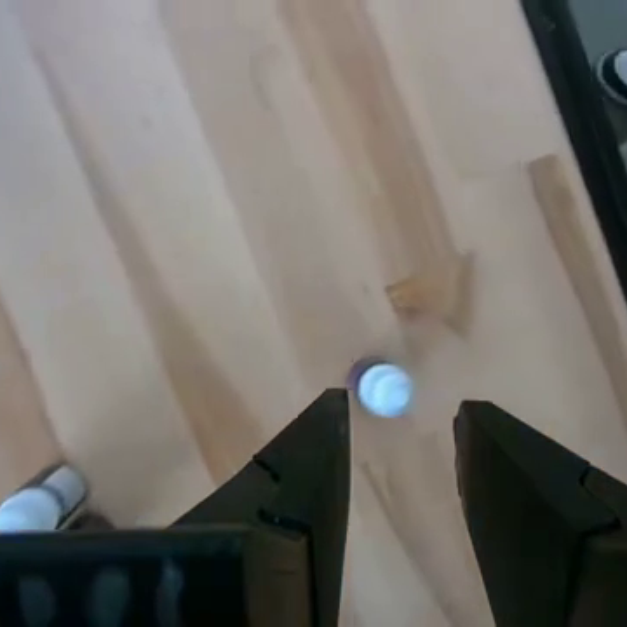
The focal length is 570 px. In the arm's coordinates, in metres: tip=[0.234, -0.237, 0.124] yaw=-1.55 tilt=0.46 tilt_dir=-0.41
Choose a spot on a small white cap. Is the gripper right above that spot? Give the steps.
Small white cap: pixel (384, 389)
Going straight down, the gripper lands at: (326, 386)
Gap right in the picture ≈ 0.014 m
Gap up in the picture ≈ 0.001 m
Picture right, in the arm's axes = (cos(yaw), sin(yaw)) = (cos(-1.55), sin(-1.55)) = (0.021, -1.000)
Picture up, in the arm's axes = (-sin(yaw), cos(yaw)) = (1.000, 0.021)
Move = gap right × picture right + gap up × picture up = 0.014 × (0.021, -1.000) + 0.001 × (1.000, 0.021) = (0.001, -0.014) m
New position = tip + move = (0.234, -0.237) + (0.001, -0.014) = (0.235, -0.251) m
Distance to move = √(0.001² + (-0.014)²) = 0.014 m
Lined up (within 0.02 m)? 0.014 < 0.02, so yes
